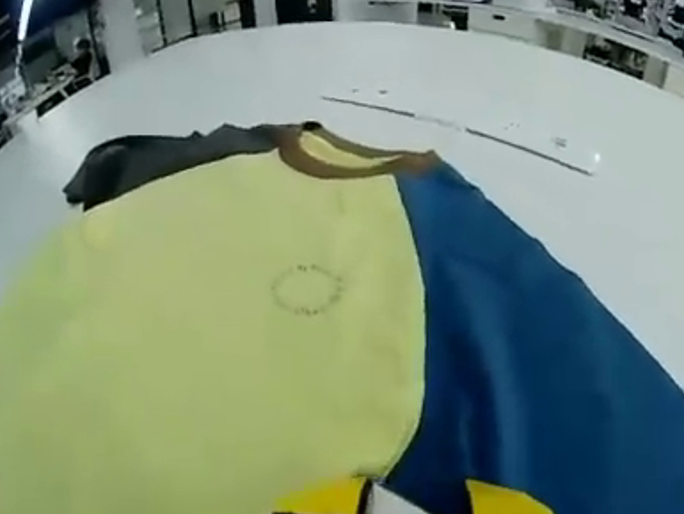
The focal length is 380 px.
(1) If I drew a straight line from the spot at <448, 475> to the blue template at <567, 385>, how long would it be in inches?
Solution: 2.6
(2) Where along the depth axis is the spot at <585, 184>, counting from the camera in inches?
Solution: 9.7
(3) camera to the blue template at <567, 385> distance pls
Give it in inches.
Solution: 5.1
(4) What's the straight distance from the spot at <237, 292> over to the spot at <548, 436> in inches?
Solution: 6.3
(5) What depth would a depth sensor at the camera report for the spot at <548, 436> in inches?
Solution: 4.6
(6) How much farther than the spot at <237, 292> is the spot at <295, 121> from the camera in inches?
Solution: 7.0
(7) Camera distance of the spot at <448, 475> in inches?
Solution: 4.4
